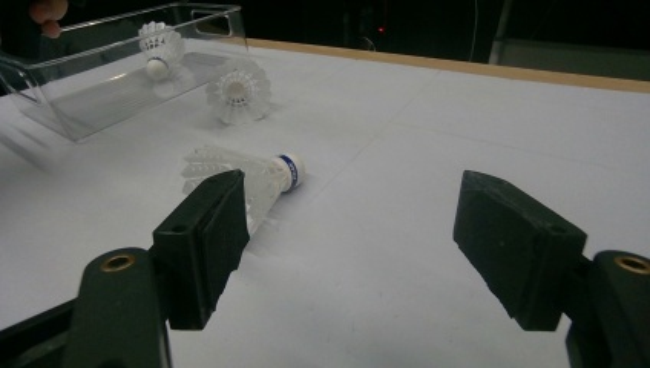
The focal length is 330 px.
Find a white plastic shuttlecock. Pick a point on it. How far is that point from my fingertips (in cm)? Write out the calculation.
Where the fingertips would meet: at (350, 203), depth ≈ 11.2 cm
White plastic shuttlecock: at (161, 46), depth ≈ 35.2 cm
Ahead = object depth − fingertip depth = 35.2 − 11.2 = 24.0 cm
Right of the fingertips ≈ -18.2 cm
Down from the fingertips ≈ -15.2 cm
Total distance = √(ahead² + right² + down²) = √(24.0² + (-18.2)² + (-15.2)²) = 33.7 cm
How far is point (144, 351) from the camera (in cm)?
4.7
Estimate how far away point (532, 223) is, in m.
0.07
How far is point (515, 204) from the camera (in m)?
0.08
